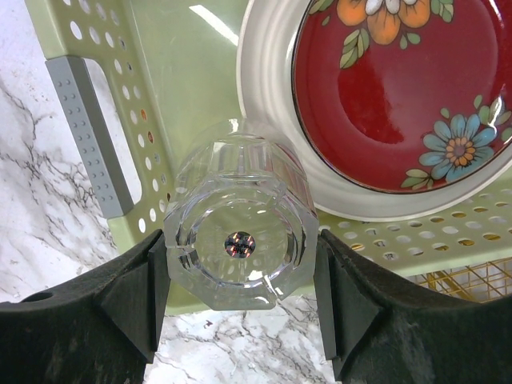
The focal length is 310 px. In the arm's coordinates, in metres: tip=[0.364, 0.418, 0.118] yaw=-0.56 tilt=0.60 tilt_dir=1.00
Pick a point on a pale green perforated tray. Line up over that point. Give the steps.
Pale green perforated tray: at (168, 51)
Going straight down, the gripper lands at: (246, 235)
Gap right in the image ≈ -0.054 m
Gap up in the image ≈ 0.098 m
Image right, in the arm's axes = (cos(yaw), sin(yaw)) = (cos(-0.56), sin(-0.56)) = (0.847, -0.531)
Image up, in the arm's axes = (-sin(yaw), cos(yaw)) = (0.531, 0.847)
Move = gap right × image right + gap up × image up = -0.054 × (0.847, -0.531) + 0.098 × (0.531, 0.847) = (0.006, 0.112) m
New position = tip + move = (0.364, 0.418) + (0.006, 0.112) = (0.370, 0.530) m
Length of the move = √(0.006² + 0.112²) = 0.112 m
Already lined up (within 0.02 m)? 0.112 ≥ 0.02, so no
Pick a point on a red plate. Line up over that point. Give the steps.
Red plate: at (402, 88)
Going straight down, the gripper lands at: (246, 235)
Gap right in the image ≈ 0.104 m
Gap up in the image ≈ 0.070 m
Image right, in the arm's axes = (cos(yaw), sin(yaw)) = (cos(-0.56), sin(-0.56)) = (0.847, -0.531)
Image up, in the arm's axes = (-sin(yaw), cos(yaw)) = (0.531, 0.847)
Move = gap right × image right + gap up × image up = 0.104 × (0.847, -0.531) + 0.070 × (0.531, 0.847) = (0.125, 0.004) m
New position = tip + move = (0.364, 0.418) + (0.125, 0.004) = (0.489, 0.422) m
Length of the move = √(0.125² + 0.004²) = 0.125 m
Already lined up (within 0.02 m)? 0.125 ≥ 0.02, so no
